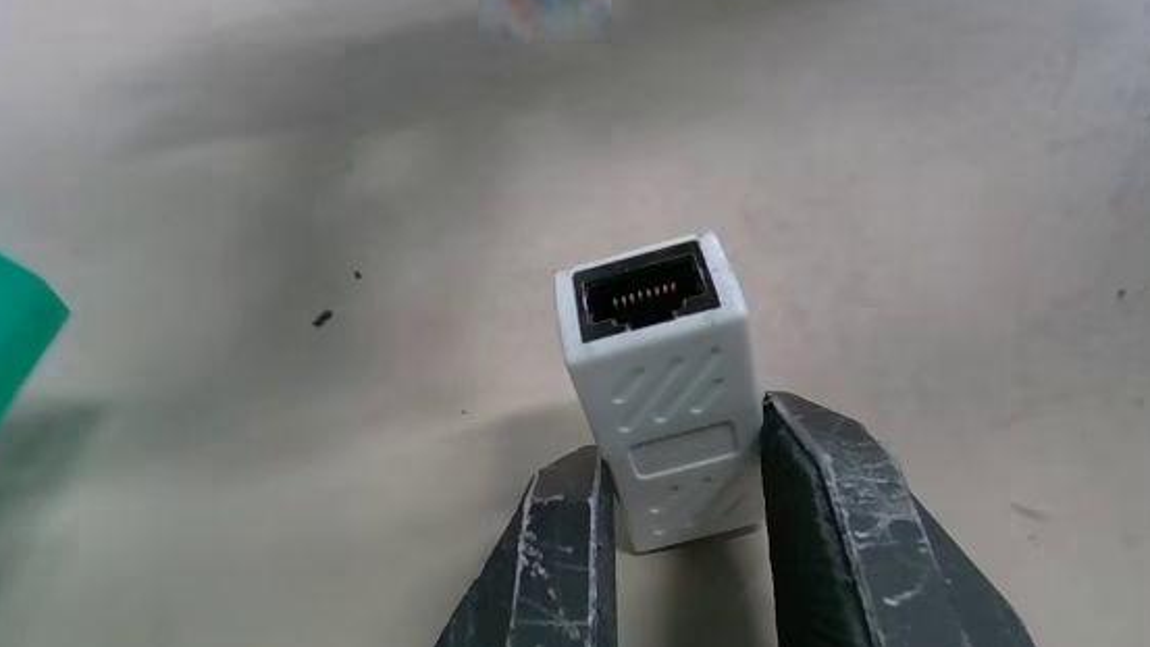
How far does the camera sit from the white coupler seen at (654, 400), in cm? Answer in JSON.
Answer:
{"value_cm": 9.0}
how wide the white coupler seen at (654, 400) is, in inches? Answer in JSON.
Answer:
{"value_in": 0.7}
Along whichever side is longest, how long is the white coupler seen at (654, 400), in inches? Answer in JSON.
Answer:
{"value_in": 1.4}
